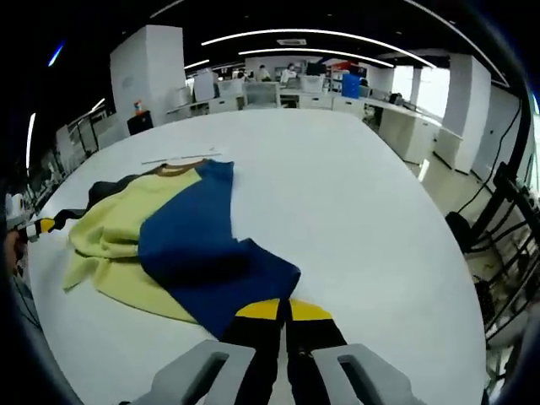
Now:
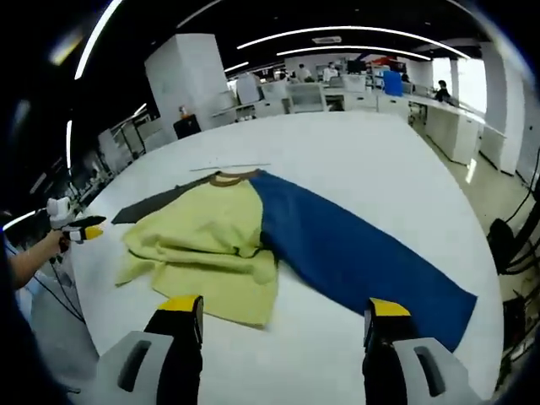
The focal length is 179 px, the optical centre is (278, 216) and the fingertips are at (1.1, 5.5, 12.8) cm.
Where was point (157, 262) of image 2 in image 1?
[101, 260]
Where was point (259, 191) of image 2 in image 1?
[204, 179]
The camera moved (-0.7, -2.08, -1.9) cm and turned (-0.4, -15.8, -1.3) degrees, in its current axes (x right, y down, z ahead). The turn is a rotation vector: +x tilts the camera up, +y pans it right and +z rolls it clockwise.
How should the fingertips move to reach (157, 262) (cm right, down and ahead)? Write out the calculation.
Same point in image 1: (101, 260)
Lens distortion: too large to triangulate
Estimated depth ≈ 24.3 cm
Right of the camera ≈ -20.3 cm
Down from the camera ≈ 7.8 cm
From the fingertips = (right, down, depth) − fingertips = (-20.3, 7.8, 24.3) − (1.1, 5.5, 12.8) = (-21.4, 2.3, 11.5) cm
Between the fingers? no
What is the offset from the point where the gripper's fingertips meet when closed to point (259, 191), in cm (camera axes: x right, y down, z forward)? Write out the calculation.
Same point in image 1: (204, 179)
Lens distortion: too large to triangulate
Estimated depth ≈ 31.4 cm
Right of the camera = (x − centre x) × depth ÷ focal length = (259 − 278) × 31.4 ÷ 179 = -3.3 cm
Down from the camera = (y − centre y) × depth ÷ focal length = (191 − 216) × 31.4 ÷ 179 = -4.4 cm
From the fingertips = (right, down, depth) − fingertips = (-3.3, -4.4, 31.4) − (1.1, 5.5, 12.8) = (-4.4, -9.9, 18.6) cm
Between the fingers? no
